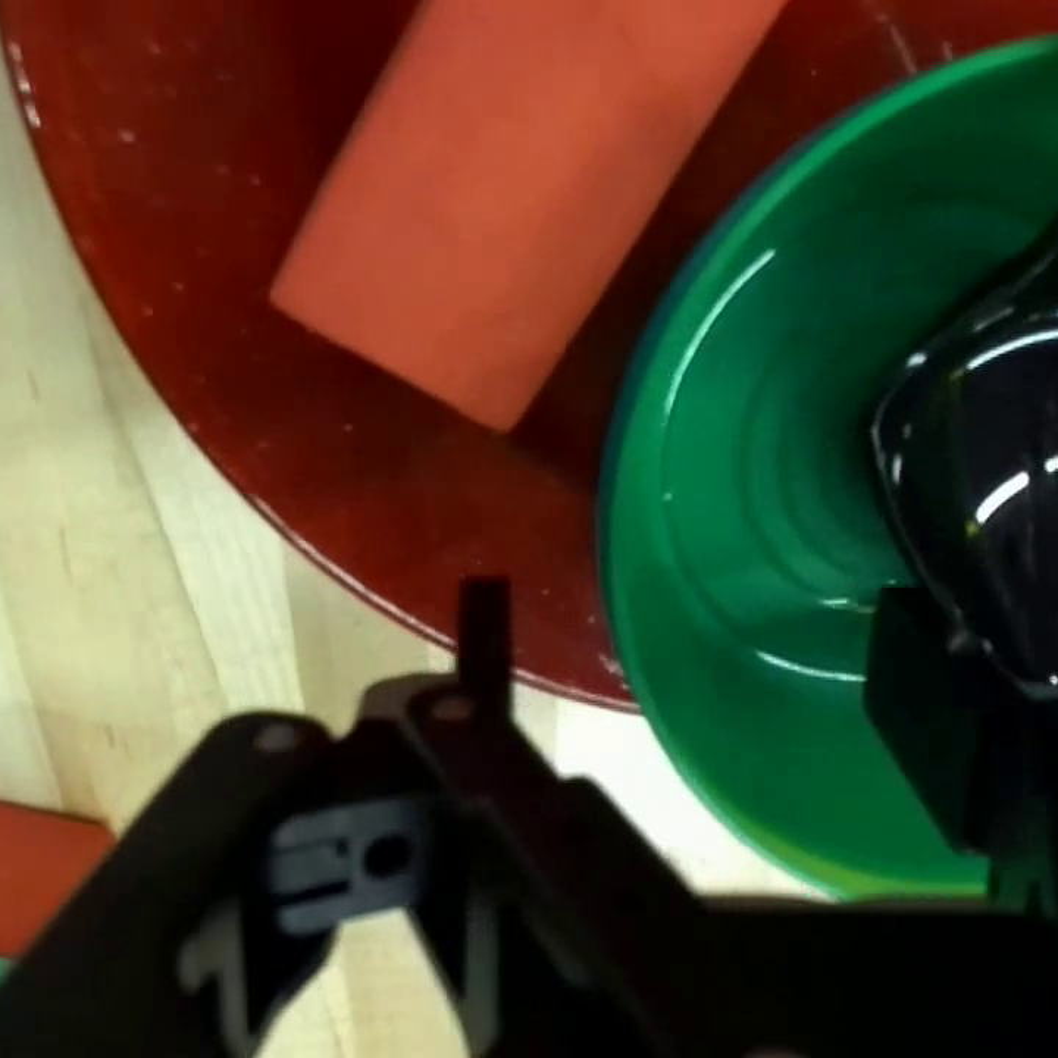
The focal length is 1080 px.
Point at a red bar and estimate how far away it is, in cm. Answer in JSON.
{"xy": [506, 221], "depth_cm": 13.5}
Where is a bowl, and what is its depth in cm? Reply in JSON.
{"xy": [763, 485], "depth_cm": 17.5}
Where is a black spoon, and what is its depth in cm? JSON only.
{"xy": [1049, 485], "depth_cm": 15.7}
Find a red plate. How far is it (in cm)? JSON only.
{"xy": [197, 221], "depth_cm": 15.0}
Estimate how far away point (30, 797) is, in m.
0.219
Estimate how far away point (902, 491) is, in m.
0.162
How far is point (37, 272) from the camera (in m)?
0.168
